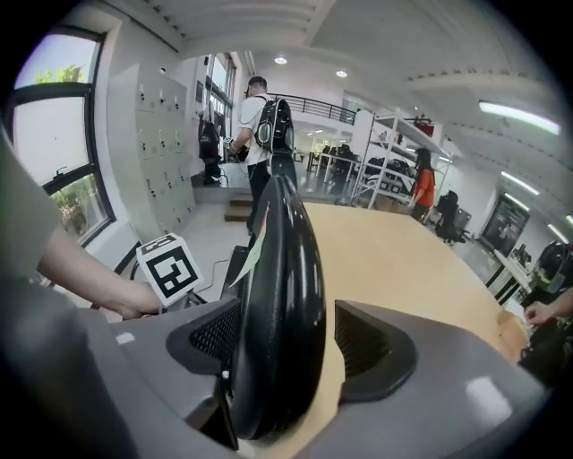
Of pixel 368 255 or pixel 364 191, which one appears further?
pixel 364 191

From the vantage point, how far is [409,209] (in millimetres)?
2145

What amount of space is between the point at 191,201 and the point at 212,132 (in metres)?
1.242

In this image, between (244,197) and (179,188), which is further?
(244,197)

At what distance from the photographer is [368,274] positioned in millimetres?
327

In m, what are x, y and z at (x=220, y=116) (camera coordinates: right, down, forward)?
(-1.256, -2.223, 1.978)

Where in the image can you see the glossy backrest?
(287, 269)

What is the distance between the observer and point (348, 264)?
0.357 m

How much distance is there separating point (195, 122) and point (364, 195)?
372.7cm

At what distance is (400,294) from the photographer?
27.2cm

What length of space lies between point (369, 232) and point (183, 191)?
2.089 m

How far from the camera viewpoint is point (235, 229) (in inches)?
68.93

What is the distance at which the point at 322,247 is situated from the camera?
40.3cm

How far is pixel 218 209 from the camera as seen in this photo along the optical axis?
2.172 meters

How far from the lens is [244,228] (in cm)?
180.0

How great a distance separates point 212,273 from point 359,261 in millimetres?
1205

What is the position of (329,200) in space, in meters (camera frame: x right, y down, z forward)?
(0.819, -0.588, 2.427)

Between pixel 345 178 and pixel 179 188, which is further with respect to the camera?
pixel 345 178
